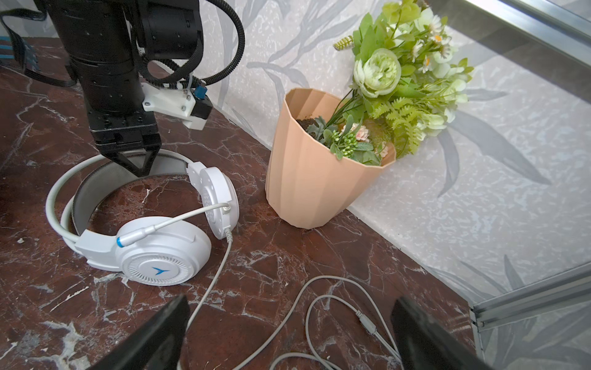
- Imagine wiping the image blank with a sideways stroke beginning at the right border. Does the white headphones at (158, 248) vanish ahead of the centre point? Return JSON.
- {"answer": "no"}
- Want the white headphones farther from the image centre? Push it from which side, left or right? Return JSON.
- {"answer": "right"}
